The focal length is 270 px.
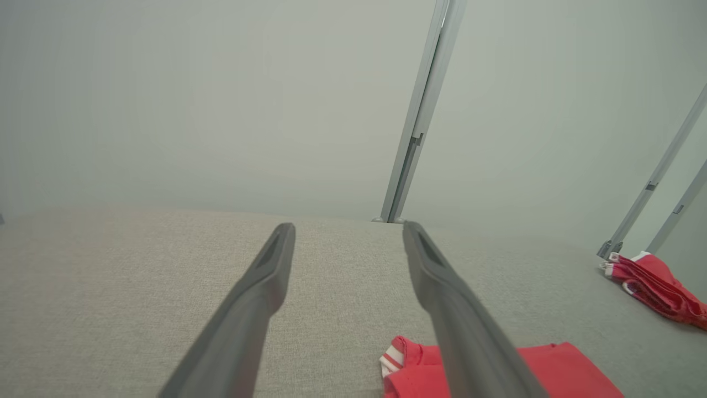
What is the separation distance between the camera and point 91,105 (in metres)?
0.549

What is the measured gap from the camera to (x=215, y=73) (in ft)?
1.906

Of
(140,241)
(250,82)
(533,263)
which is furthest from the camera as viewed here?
(250,82)

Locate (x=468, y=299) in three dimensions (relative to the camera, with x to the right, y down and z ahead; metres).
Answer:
(0.031, 0.028, 0.072)

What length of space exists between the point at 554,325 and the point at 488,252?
160mm

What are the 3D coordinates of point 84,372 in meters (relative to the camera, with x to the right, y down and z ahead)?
(-0.190, 0.127, 0.182)

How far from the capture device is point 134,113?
22.61 inches

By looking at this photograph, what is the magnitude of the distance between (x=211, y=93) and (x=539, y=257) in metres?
0.738

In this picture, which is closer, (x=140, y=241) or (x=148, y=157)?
(x=140, y=241)

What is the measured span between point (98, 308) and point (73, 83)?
0.554 meters

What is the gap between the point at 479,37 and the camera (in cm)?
67.6

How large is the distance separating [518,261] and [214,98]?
68.2 cm

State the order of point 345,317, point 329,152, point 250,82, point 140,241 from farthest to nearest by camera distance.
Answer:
1. point 329,152
2. point 250,82
3. point 140,241
4. point 345,317

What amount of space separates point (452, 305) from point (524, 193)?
974 millimetres

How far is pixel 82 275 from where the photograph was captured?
26.3 cm

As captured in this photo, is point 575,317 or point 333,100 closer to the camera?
point 575,317

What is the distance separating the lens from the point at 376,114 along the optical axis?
0.699 m

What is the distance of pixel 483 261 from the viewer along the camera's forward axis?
1.410ft

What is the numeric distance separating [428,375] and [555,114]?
876 mm

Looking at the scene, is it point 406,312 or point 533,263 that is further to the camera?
point 533,263

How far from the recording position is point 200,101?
1.955ft

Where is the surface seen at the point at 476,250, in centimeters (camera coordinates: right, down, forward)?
(21.1, 9.7, 46.4)

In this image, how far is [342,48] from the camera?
618 millimetres
